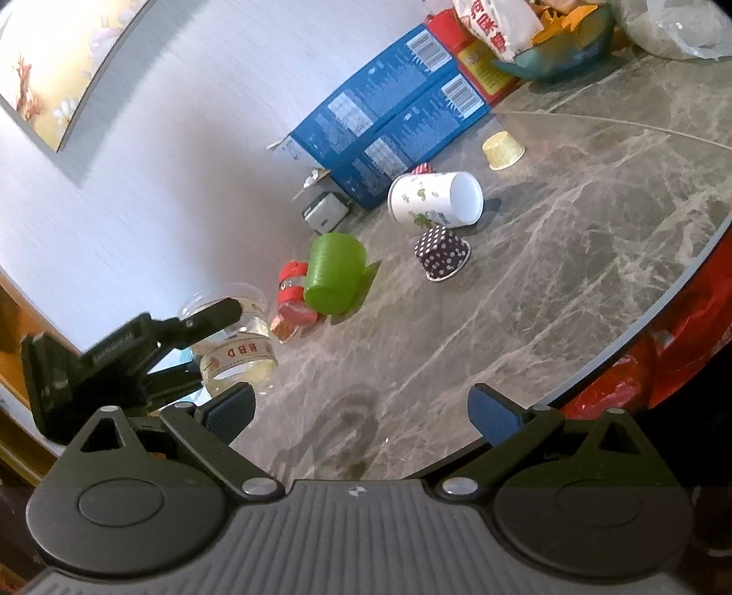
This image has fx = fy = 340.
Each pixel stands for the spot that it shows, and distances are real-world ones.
The Euclidean distance from the point at 462,73 to the point at 605,354 measures 539 mm.
Given the white paper cup @ 433,199 and the grey marble table @ 572,256, the farther one from the lens is the white paper cup.
The range from the camera to the green cup @ 334,273 is 383 mm.
The distance between the lens and the snack bowl @ 556,51 is 298 mm.
Along the camera's viewing axis, the point at 99,197 is 758 mm out.
Between the point at 605,354 and the point at 462,73, the one that comes first in depth is the point at 605,354.
The z-distance from the camera to the point at 419,470 is 182 mm.
Straight-line distance, the white paper cup @ 433,199 to the grey marble table @ 572,256: 146 mm.
